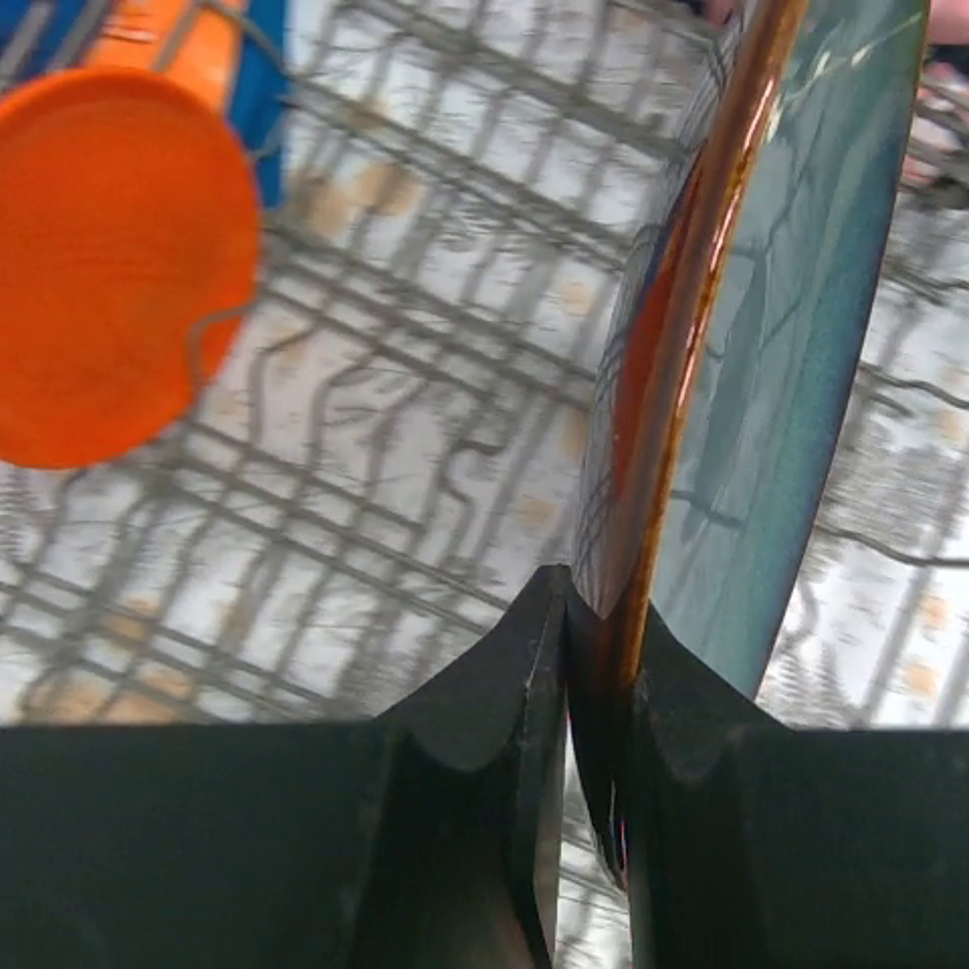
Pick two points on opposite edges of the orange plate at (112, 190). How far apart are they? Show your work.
True span ≈ 14.5 cm
Edges: (113, 69), (113, 457)
Span in the image = 457 - 69 = 388 px
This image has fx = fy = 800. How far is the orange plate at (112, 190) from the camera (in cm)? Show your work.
Depth = focal length * true span / span in the image = 800 * 14.5 / 388 = 29.9 cm
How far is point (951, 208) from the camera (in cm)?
39.8
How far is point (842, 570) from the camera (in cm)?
39.5
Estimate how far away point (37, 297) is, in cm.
27.2
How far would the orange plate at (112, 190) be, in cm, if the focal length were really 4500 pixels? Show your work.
Depth = focal length * true span / span in the image = 4500 * 14.5 / 388 = 168.2 cm
